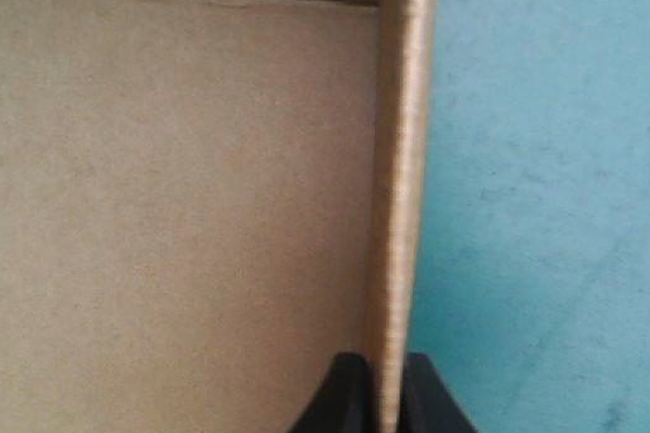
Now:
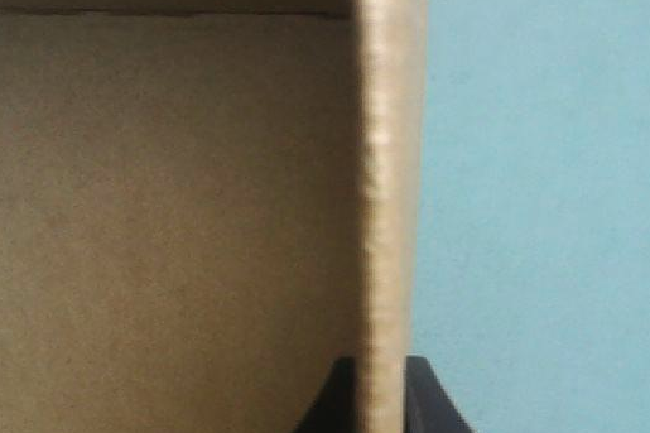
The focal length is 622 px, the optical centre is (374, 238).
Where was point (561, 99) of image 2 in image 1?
out of view
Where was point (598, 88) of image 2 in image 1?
out of view
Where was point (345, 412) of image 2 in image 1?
on the gripper
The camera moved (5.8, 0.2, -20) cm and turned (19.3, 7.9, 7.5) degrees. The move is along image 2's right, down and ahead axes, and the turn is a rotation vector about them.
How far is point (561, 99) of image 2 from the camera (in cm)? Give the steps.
Same point in image 1: out of view, so can't triangulate
Depth by eye ≈ 42.7 cm
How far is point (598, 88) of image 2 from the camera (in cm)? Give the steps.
Same point in image 1: out of view, so can't triangulate
Depth by eye ≈ 43.2 cm
